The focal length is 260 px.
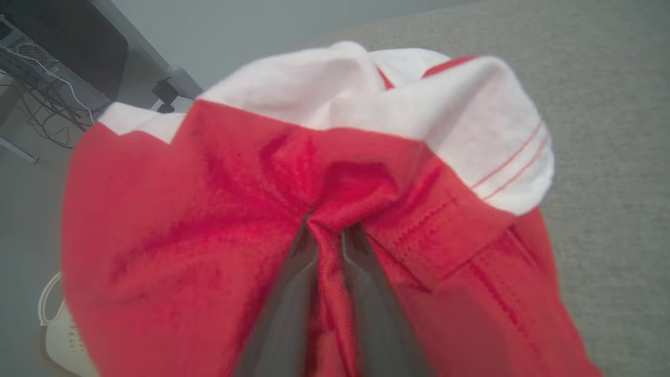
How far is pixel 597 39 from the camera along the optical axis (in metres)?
0.15

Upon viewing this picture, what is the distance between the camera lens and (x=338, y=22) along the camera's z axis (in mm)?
431

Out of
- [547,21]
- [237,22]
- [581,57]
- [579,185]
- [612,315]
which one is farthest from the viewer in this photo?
[237,22]

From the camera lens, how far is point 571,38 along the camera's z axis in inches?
6.35

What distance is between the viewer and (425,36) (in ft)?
0.67

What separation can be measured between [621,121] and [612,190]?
0.04m

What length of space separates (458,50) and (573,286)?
0.17 metres

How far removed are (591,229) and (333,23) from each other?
1.536 feet

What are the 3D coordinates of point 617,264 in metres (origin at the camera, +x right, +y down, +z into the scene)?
(0.117, 0.026, 0.100)

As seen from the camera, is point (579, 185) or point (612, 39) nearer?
point (579, 185)

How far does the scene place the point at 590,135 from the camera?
0.13 meters

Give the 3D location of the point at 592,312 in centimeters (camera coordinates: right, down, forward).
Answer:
(10.2, 4.4, 9.6)

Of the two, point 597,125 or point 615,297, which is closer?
point 615,297

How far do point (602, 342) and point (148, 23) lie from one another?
67.4 cm

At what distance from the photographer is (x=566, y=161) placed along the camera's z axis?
0.405 feet

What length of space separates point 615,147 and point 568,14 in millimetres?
126

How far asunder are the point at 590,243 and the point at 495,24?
17.4cm

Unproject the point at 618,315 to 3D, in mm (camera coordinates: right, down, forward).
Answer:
(110, 45, 93)

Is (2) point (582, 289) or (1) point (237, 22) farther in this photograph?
(1) point (237, 22)

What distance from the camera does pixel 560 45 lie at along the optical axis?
16.1 centimetres

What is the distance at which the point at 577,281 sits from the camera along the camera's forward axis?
0.334 feet

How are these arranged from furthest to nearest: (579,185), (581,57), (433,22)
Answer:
1. (433,22)
2. (581,57)
3. (579,185)

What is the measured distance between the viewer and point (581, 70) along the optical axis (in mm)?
146
